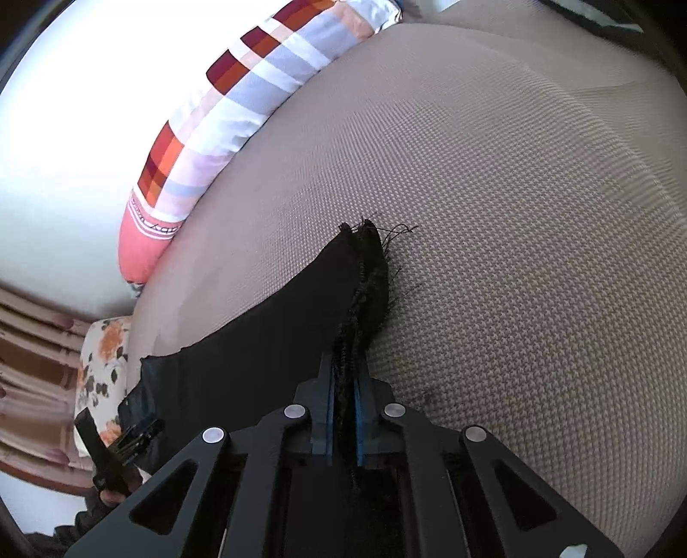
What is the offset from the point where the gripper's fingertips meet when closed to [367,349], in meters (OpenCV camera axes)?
(0.011, -0.008, 0.000)

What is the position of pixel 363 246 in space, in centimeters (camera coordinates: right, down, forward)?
(1.1, -2.5, 14.3)

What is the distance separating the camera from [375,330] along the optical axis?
0.422 feet

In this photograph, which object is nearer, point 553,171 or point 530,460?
point 530,460

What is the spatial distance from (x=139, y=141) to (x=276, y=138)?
1.151ft

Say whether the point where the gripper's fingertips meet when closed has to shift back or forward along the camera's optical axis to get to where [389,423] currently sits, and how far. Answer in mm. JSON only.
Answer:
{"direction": "back", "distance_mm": 57}

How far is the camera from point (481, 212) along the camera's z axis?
0.368ft

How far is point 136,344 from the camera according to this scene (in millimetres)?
603

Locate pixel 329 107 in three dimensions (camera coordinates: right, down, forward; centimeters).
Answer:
(-1.4, -20.4, 24.0)

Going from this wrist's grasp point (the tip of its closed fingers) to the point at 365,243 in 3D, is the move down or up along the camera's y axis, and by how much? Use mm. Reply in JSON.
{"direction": "up", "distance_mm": 63}

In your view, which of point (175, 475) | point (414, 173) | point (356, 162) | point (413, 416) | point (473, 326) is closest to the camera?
point (175, 475)

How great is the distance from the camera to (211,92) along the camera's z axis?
10.63 inches

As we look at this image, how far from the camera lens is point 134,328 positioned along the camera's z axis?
0.696 metres

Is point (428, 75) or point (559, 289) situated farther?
point (428, 75)

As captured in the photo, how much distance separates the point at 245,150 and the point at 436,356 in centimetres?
41.5

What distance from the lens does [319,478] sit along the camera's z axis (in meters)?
0.119

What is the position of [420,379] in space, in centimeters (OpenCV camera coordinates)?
(3.4, 3.8, 10.9)

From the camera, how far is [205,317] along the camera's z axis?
0.274 meters

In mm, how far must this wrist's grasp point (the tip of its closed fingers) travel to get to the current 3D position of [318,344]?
23

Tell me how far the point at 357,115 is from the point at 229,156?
28.7cm

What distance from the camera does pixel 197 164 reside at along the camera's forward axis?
14.36 inches

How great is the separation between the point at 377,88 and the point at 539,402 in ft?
0.891

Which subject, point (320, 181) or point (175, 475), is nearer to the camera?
point (175, 475)

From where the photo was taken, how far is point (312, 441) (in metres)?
0.069

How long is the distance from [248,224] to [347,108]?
6.27 inches

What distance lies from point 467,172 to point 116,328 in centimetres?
119.0

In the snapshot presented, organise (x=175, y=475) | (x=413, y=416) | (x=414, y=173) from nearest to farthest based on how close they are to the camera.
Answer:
(x=175, y=475) < (x=413, y=416) < (x=414, y=173)
